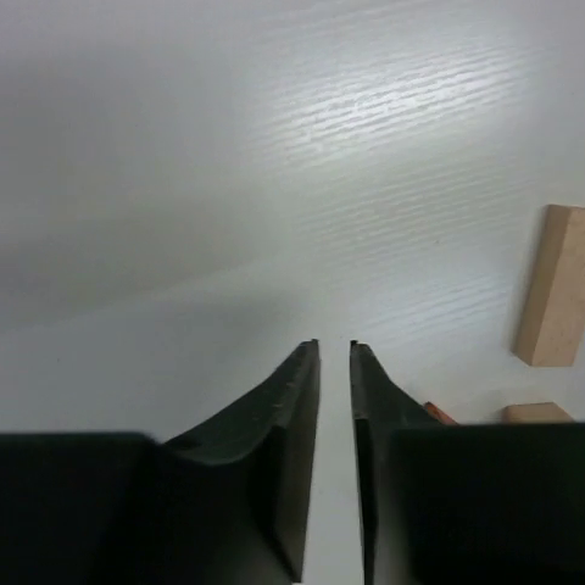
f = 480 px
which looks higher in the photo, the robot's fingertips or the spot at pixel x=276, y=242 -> the spot at pixel x=276, y=242
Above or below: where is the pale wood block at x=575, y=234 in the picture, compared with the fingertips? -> above
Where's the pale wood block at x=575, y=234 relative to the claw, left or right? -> right
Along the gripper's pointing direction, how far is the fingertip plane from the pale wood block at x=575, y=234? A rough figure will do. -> approximately 7cm
